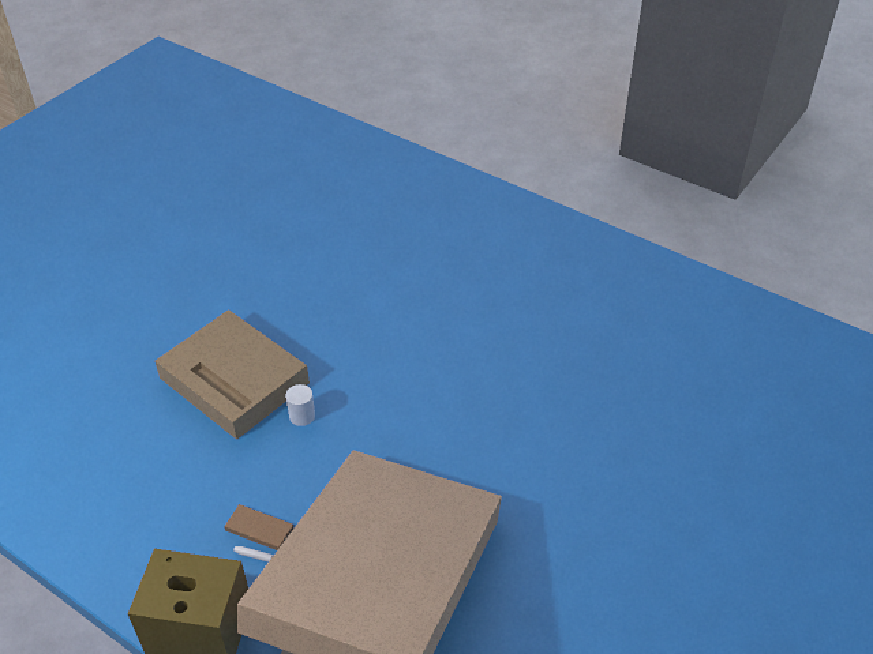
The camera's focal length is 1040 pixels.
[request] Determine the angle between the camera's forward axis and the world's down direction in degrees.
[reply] 44°
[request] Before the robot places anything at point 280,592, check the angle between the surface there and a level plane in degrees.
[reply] 16°
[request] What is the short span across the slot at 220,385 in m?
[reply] 0.016 metres
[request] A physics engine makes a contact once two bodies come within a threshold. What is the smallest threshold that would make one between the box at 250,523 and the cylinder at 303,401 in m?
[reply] 0.124 metres
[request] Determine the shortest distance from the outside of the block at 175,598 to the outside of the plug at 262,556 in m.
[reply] 0.045 metres
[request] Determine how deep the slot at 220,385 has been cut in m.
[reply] 0.010 metres
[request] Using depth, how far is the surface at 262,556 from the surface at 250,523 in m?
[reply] 0.042 metres
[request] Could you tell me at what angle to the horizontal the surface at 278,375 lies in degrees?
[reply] 1°
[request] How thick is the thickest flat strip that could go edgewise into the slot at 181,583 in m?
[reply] 0.015 metres
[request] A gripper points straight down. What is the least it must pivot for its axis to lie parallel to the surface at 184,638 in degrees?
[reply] 0°
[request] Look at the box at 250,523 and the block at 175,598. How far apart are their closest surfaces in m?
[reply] 0.062 metres
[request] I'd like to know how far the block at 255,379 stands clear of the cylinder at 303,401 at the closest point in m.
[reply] 0.015 metres
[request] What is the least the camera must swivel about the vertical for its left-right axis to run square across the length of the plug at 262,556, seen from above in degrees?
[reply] 73°
